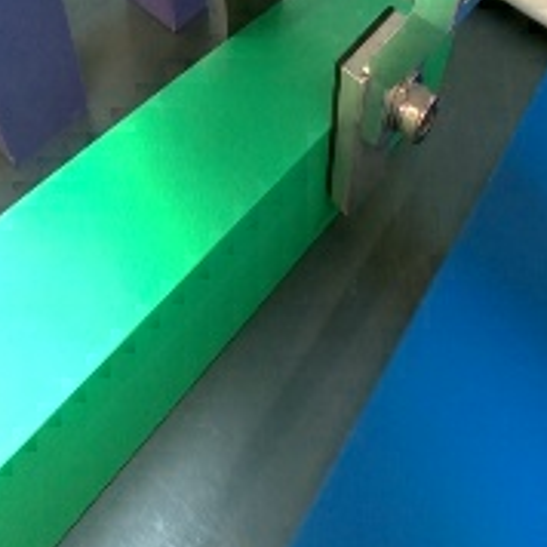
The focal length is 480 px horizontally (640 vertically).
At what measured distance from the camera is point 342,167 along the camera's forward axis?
12.7cm

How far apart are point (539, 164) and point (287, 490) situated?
88mm

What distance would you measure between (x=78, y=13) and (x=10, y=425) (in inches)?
5.73

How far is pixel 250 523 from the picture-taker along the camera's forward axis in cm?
11.5

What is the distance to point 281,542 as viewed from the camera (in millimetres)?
114

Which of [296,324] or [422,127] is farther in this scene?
[296,324]

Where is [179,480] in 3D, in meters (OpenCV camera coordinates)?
(-0.023, 0.037, 0.118)

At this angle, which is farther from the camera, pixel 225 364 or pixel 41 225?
pixel 225 364

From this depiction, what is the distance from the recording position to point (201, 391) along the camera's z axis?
12.7 centimetres

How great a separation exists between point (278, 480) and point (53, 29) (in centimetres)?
11.8

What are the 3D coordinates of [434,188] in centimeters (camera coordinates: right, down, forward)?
(5.5, -2.2, 16.2)

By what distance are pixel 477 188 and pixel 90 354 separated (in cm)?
13.2

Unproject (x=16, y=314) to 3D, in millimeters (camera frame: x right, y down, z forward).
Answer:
(-49, 6, 92)

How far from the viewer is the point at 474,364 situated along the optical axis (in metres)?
0.095

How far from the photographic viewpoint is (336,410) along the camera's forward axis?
0.128 metres

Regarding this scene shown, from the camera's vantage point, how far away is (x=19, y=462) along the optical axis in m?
0.089

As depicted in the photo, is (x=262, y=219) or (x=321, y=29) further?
(x=321, y=29)

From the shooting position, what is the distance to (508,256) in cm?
10.7

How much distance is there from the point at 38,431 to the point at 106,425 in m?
0.018

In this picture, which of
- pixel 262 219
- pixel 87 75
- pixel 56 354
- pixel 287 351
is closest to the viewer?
pixel 56 354

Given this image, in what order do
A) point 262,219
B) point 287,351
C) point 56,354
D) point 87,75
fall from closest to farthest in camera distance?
point 56,354, point 262,219, point 287,351, point 87,75

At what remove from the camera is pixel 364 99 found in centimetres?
11.1

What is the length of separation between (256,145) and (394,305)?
5.6 centimetres
